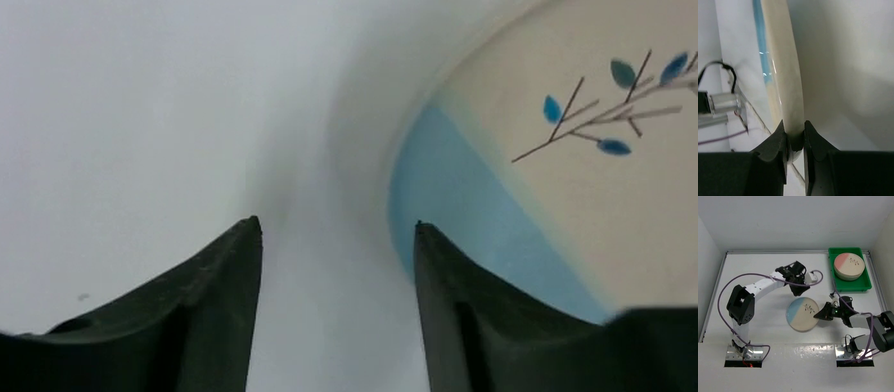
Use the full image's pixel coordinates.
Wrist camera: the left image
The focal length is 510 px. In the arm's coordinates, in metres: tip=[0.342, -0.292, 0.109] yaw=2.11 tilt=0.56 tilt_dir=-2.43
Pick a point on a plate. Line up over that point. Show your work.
Plate: pixel (616, 157)
Where the gripper would land: (371, 144)
Error right in the picture ≈ 0.114 m
Error up in the picture ≈ -0.004 m
Picture right, in the arm's axes = (cos(yaw), sin(yaw)) = (cos(2.11), sin(2.11)) = (-0.513, 0.858)
Picture up, in the arm's axes = (-sin(yaw), cos(yaw)) = (-0.858, -0.513)
Move = error right * picture right + error up * picture up = 0.114 * (-0.513, 0.858) + (-0.004) * (-0.858, -0.513) = (-0.055, 0.100) m
New position = tip + move = (0.342, -0.292) + (-0.055, 0.100) = (0.287, -0.192) m
Distance to move = sqrt((-0.055)^2 + 0.100^2) = 0.114 m
Lined up before the move (within 0.02 m)? 0.114 >= 0.02, so no
